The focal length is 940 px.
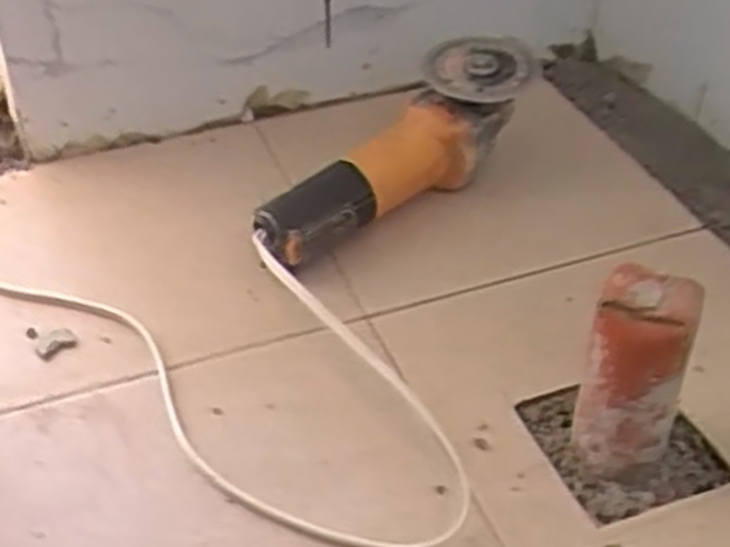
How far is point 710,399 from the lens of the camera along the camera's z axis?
624mm

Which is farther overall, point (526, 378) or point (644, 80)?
point (644, 80)

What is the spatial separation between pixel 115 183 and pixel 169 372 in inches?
9.99

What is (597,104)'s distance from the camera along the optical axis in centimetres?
91.0

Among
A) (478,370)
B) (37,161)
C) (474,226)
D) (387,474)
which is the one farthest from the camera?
(37,161)

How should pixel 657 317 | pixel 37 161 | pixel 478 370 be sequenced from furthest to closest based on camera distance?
pixel 37 161 > pixel 478 370 > pixel 657 317

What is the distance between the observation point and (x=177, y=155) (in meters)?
0.841

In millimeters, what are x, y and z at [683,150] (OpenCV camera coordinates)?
(290, -112, 866)

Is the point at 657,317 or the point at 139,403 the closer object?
the point at 657,317

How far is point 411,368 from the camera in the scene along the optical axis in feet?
2.113

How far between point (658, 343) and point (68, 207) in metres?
0.509

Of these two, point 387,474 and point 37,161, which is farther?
point 37,161

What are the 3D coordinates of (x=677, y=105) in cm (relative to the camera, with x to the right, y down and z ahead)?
(28.5, -15.4, 86.7)

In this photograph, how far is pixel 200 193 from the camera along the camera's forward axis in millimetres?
812

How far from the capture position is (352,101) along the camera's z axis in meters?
0.869

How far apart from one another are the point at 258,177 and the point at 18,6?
0.241 metres

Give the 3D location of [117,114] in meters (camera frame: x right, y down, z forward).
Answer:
(-0.218, -0.140, 0.817)

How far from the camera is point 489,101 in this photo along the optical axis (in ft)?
2.395

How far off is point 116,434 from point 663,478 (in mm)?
346

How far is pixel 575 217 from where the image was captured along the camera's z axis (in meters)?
0.764

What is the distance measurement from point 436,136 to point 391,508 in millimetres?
307

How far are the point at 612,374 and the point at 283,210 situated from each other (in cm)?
28.5

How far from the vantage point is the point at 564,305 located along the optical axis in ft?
2.276
